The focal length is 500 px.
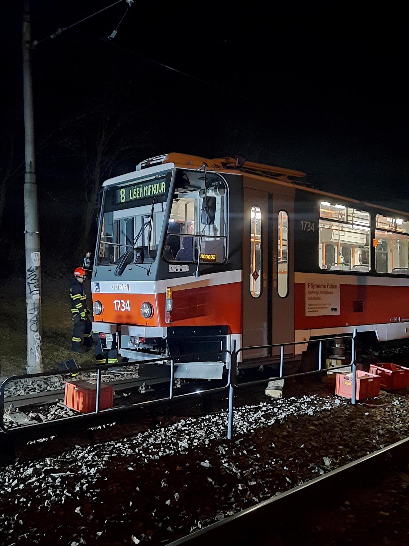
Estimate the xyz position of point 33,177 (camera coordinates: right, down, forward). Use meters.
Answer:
(-3.36, -1.86, 9.76)

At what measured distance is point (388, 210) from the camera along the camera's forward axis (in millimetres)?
11828

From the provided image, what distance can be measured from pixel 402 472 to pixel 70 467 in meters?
3.63

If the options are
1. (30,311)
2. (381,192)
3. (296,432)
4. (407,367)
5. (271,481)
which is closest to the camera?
(271,481)

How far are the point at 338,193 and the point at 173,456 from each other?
288 inches

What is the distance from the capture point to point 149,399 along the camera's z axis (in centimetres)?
785

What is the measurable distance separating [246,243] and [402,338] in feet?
20.0

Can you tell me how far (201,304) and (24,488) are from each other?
3881 mm

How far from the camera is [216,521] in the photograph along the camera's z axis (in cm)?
423

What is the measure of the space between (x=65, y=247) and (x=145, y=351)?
1495 cm

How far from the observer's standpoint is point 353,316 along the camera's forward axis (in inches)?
420

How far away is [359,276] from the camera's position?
10.9 meters

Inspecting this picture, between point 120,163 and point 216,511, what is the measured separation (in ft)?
59.7

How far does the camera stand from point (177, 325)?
7.68 meters

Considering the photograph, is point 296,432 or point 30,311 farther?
point 30,311

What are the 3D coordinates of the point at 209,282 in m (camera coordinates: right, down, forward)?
(0.07, 0.14, 7.97)

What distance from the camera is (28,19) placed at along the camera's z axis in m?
9.41

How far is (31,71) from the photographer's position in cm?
956

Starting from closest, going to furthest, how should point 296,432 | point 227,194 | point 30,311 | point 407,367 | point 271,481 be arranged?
point 271,481, point 296,432, point 227,194, point 30,311, point 407,367

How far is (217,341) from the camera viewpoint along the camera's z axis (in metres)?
8.07

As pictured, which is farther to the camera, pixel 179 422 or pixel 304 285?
pixel 304 285

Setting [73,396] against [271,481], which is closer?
[271,481]

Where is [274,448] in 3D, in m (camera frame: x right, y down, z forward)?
(0.86, 2.14, 6.08)
